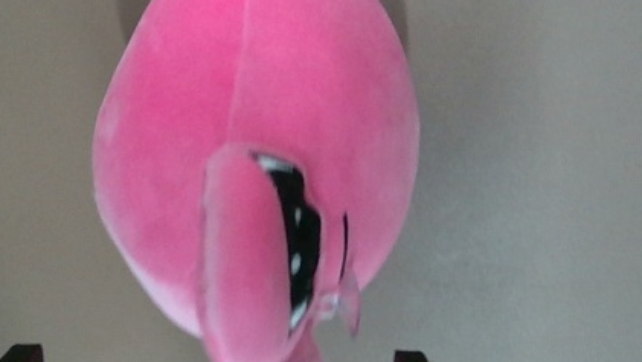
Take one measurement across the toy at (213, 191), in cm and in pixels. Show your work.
Physical span: about 13.2 cm
Opposite edges: (93, 139), (381, 266)
Apparent span = sqrt((381 - 93)^2 + (266 - 139)^2) = 315 px
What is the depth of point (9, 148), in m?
0.392
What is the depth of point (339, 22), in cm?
22.4
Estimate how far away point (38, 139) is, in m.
0.382
